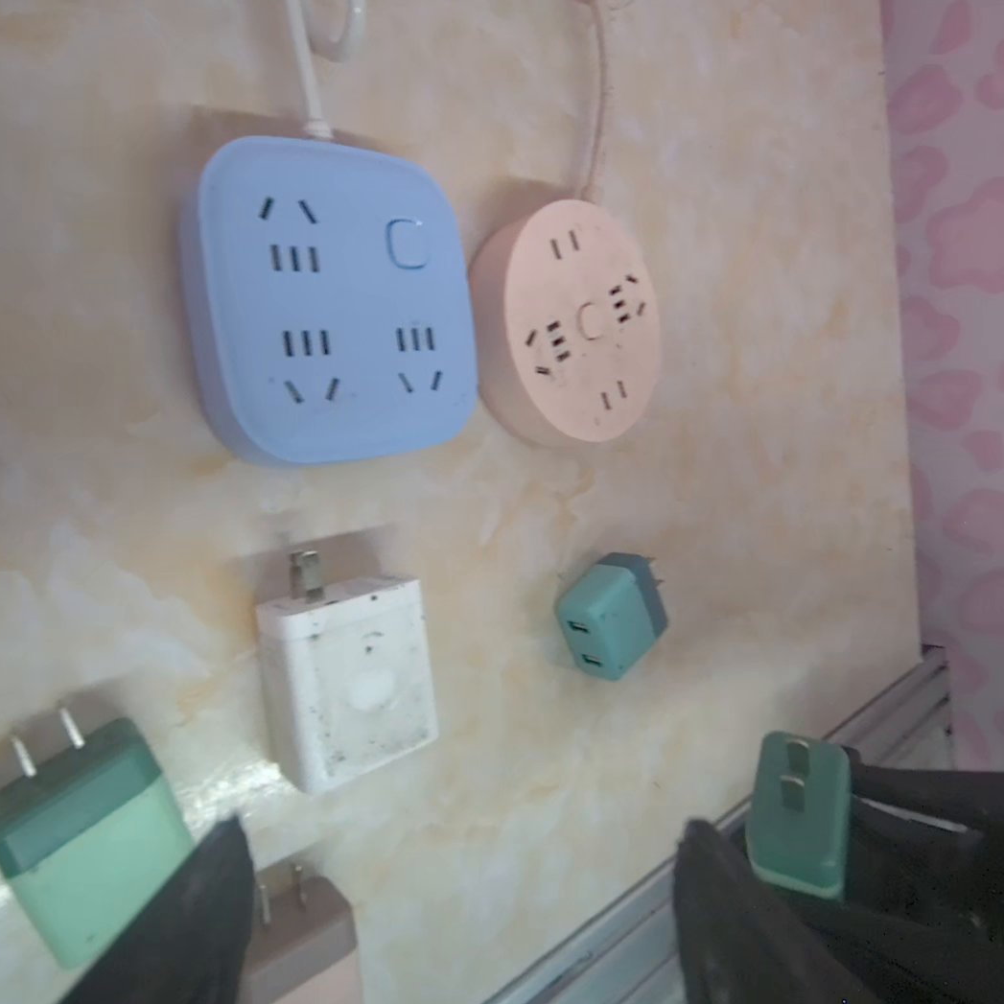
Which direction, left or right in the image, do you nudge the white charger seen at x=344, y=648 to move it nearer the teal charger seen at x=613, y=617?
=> right
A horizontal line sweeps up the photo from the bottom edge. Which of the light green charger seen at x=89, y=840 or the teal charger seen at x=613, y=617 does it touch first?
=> the light green charger
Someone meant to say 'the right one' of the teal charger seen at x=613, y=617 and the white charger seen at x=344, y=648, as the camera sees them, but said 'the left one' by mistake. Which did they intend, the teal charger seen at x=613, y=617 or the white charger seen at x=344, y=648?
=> the teal charger
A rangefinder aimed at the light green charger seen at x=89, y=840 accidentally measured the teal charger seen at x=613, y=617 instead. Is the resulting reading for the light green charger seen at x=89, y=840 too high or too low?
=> too high
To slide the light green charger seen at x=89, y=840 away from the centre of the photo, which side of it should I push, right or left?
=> right
